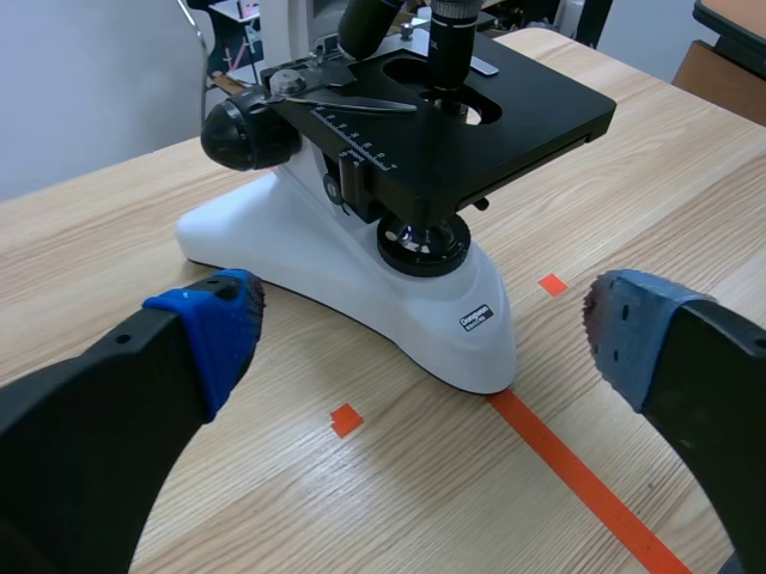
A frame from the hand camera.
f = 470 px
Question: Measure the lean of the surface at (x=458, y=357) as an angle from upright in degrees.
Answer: 21

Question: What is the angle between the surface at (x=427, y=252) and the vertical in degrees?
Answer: 66

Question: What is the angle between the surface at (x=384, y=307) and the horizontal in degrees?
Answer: 81

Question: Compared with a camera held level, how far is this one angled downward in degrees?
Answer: 49

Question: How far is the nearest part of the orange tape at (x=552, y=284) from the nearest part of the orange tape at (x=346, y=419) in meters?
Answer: 0.198

